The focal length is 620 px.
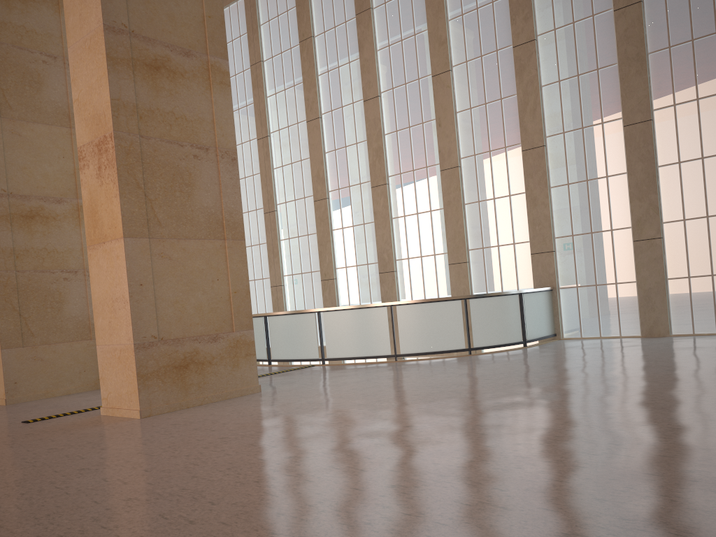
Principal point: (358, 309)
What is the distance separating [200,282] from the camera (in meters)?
13.3

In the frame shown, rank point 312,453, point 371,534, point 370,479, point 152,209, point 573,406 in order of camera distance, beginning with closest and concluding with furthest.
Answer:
point 371,534
point 370,479
point 312,453
point 573,406
point 152,209

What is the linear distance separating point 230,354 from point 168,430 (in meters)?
3.45

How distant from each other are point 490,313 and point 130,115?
1115cm

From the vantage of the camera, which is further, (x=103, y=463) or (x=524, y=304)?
(x=524, y=304)

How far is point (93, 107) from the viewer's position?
1234 centimetres

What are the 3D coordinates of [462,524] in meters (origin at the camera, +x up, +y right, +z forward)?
(-1.75, 0.85, 5.04)

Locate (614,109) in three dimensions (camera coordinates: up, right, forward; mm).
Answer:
(6153, 7920, 19071)

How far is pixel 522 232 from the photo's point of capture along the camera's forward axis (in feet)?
69.8

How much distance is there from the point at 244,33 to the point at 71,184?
15408mm

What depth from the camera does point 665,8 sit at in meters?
18.0

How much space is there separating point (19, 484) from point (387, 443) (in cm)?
461

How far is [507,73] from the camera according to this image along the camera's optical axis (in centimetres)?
2123

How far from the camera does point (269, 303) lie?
2982 centimetres

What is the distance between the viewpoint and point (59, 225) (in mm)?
17633

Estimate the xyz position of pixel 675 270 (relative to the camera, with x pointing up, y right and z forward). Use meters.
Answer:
(1.15, 9.39, 18.29)

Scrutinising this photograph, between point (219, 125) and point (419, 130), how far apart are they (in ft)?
37.8

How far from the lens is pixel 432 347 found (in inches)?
714

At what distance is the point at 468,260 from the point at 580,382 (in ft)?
37.8

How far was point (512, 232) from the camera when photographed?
70.6 ft

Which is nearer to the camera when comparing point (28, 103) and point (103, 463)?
point (103, 463)

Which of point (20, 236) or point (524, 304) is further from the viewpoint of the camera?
point (524, 304)

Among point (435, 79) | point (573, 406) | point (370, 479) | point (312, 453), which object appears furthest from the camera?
point (435, 79)
